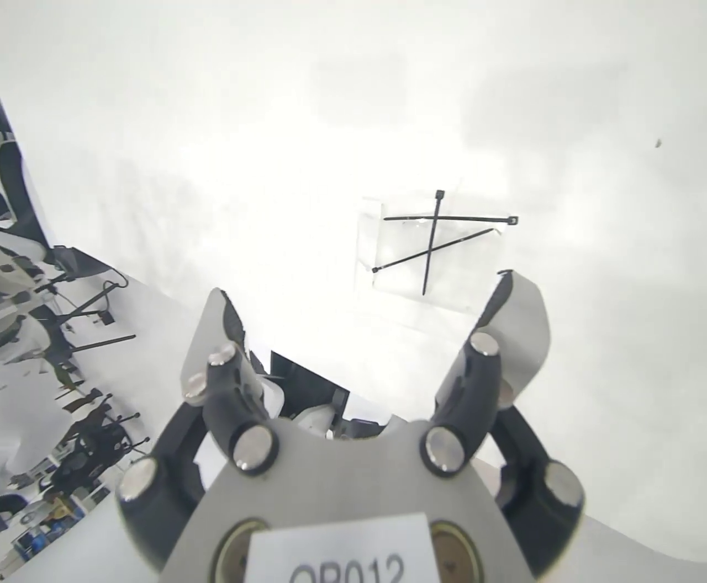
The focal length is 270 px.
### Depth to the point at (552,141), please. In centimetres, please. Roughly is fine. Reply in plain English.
The range from the camera to the point at (552,141) is 15 cm.

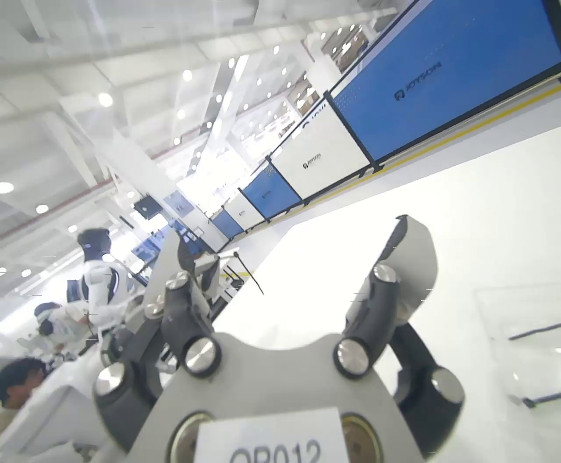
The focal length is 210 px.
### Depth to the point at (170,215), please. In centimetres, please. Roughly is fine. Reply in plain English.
The range from the camera to the point at (170,215) is 454 cm.

